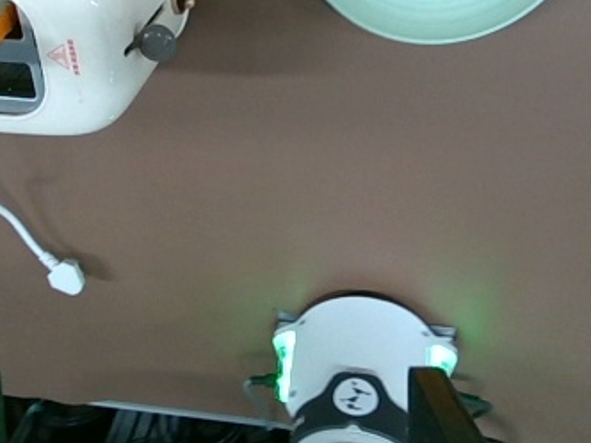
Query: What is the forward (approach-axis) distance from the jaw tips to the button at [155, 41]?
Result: 0.277 m or so.
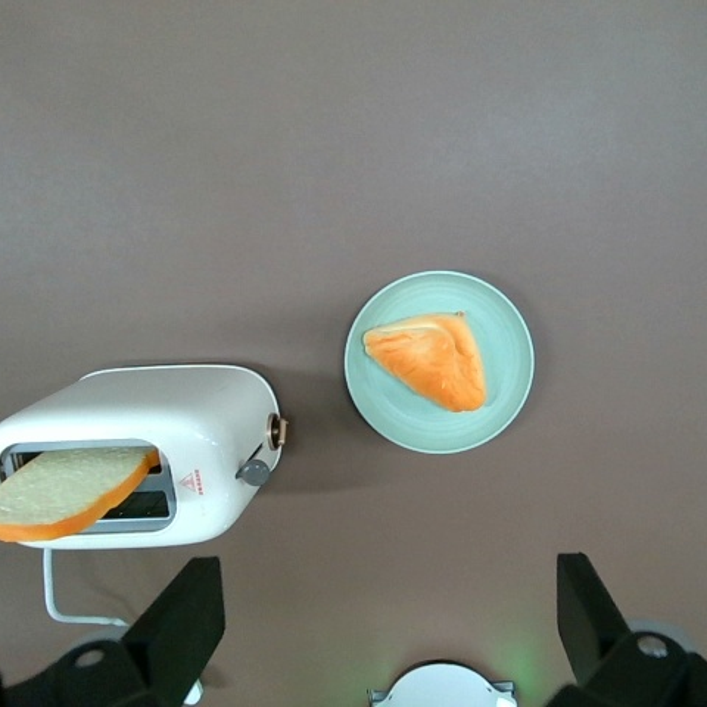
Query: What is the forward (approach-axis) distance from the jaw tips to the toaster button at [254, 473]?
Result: 0.336 m or so.
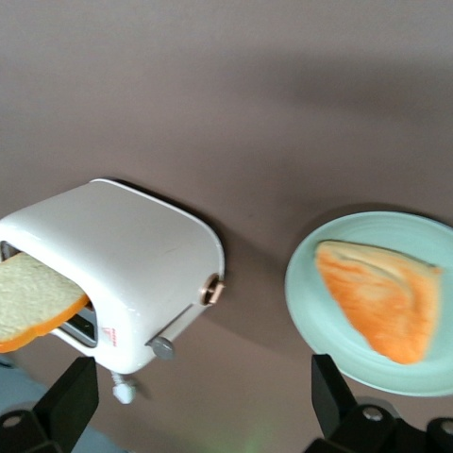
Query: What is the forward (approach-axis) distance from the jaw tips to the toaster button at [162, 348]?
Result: 0.172 m or so.
